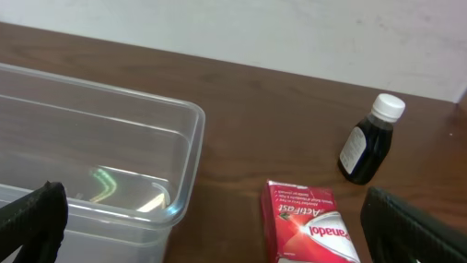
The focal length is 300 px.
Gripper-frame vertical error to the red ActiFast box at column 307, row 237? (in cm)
14 centimeters down
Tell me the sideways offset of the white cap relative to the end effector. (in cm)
19 centimeters right
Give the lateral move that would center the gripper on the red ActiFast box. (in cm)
8 centimeters right
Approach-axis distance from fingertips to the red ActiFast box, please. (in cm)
approx. 11 centimeters
